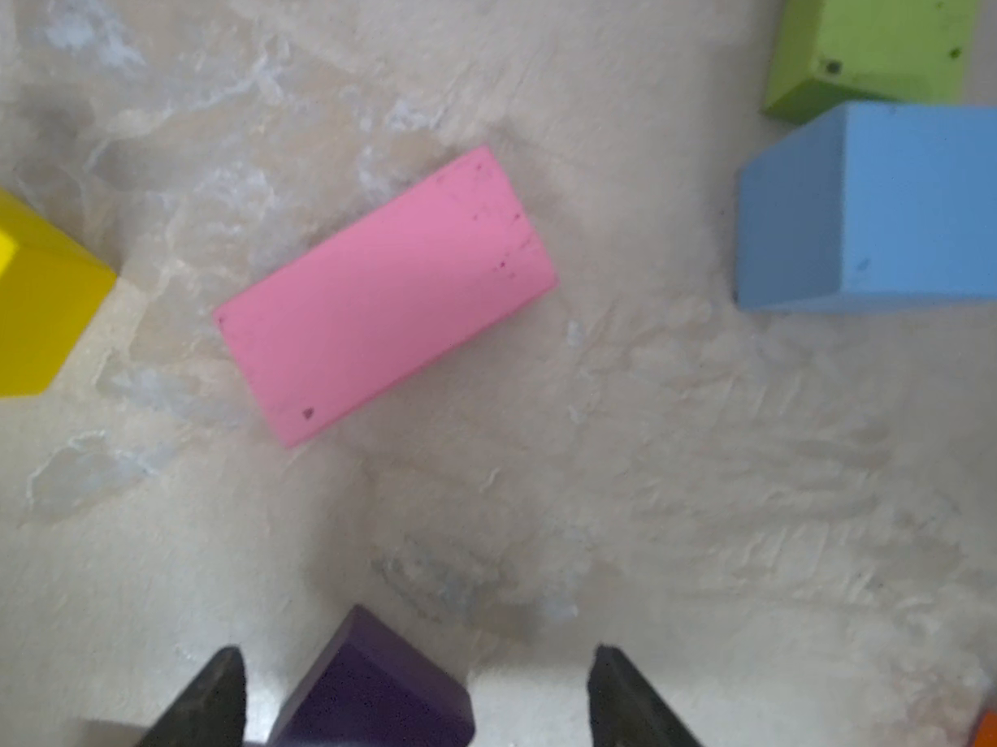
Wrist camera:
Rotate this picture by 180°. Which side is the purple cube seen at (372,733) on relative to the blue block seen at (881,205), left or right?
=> right
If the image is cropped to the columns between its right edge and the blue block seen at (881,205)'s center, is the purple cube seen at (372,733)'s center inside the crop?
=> no
